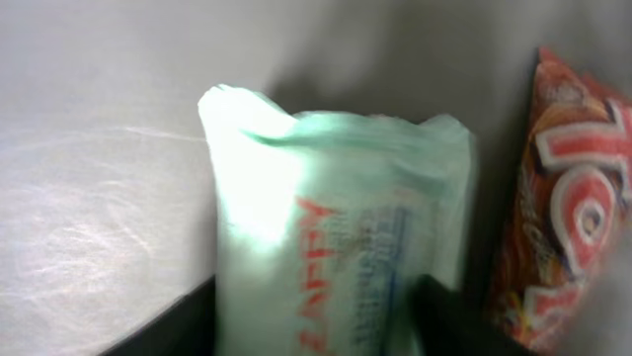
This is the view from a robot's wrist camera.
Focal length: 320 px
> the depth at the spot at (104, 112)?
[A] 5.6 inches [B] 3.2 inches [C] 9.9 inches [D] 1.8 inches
[B] 3.2 inches
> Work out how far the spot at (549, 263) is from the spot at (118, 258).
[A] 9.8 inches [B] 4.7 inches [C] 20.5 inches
[B] 4.7 inches
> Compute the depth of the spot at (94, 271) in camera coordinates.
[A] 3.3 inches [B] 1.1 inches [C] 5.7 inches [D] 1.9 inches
[A] 3.3 inches
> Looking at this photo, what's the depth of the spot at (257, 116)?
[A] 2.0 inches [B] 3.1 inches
[B] 3.1 inches
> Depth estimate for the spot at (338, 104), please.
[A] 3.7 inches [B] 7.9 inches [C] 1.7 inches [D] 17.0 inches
[A] 3.7 inches
